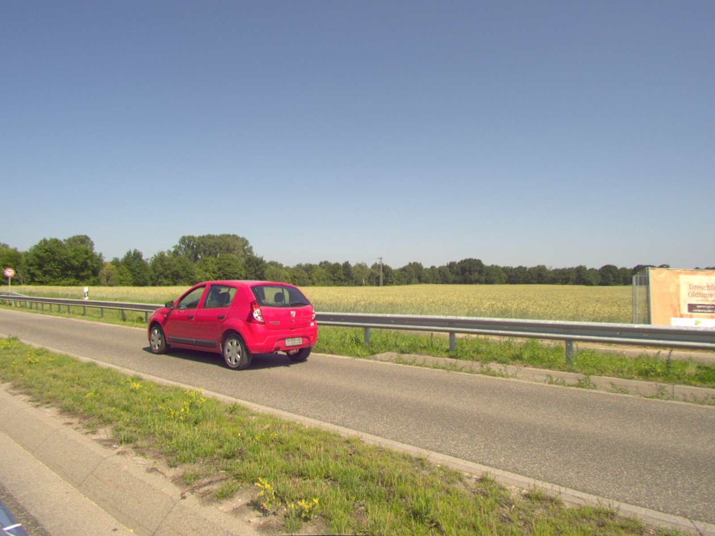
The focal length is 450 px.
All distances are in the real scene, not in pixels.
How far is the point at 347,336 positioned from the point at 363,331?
205 cm

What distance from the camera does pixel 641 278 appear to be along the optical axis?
14.0 metres

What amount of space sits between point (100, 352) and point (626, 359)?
11195 millimetres

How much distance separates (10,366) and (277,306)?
4.76 metres

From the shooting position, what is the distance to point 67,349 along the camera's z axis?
426 inches

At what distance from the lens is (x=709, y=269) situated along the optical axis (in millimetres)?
12372

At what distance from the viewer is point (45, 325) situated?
735 inches

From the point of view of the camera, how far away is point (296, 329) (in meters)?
6.87

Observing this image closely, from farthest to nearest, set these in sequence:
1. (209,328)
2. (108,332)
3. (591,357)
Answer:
1. (108,332)
2. (591,357)
3. (209,328)

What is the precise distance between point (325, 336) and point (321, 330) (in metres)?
0.15

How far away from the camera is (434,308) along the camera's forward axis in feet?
64.2

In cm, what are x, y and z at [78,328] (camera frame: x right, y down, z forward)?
(-1119, 237, 1721)

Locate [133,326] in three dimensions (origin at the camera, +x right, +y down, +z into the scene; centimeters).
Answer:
(-915, 233, 1764)

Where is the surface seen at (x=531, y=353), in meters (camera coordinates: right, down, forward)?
(3.71, 1.79, 9.82)

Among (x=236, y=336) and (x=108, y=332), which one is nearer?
(x=236, y=336)

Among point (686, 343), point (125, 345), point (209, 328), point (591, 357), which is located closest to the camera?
point (686, 343)

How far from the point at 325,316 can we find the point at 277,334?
87 cm

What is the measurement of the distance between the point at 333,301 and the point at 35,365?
5.32 m

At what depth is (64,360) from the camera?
353 inches

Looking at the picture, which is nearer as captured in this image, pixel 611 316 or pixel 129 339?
pixel 129 339

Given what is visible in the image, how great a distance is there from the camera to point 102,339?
43.7ft

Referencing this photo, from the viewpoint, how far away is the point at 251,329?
7033 mm

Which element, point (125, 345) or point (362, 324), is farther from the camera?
point (125, 345)
